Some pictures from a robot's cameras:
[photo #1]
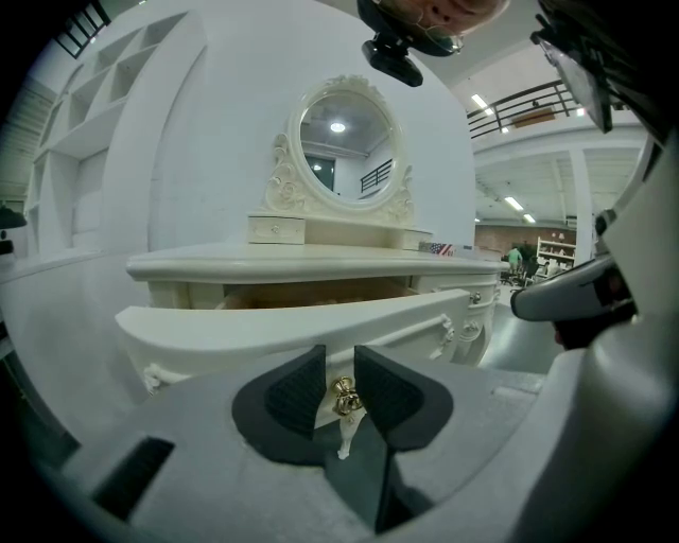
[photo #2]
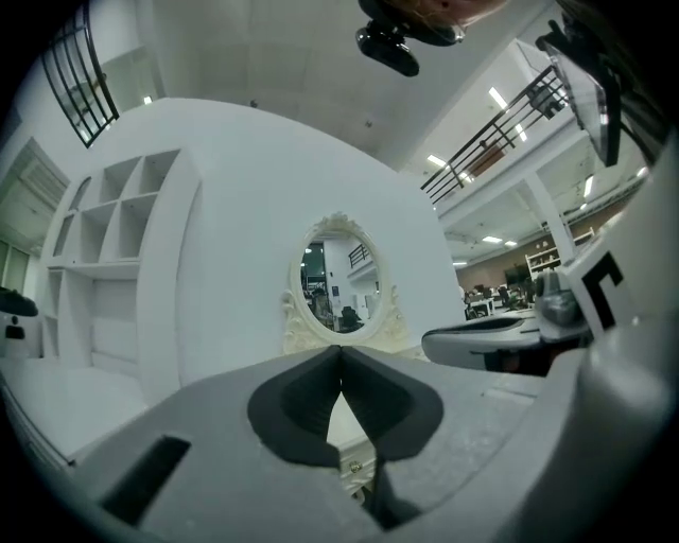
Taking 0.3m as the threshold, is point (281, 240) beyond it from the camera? yes
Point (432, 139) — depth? About 3.341m from the camera.
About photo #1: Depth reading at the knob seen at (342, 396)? That's 0.112m.
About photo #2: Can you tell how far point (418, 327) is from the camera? I'd estimate 0.916m.
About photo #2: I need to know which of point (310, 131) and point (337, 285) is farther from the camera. Farther: point (310, 131)
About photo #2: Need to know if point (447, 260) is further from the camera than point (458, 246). no
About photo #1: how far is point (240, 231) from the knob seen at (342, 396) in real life I'd say 0.605m.
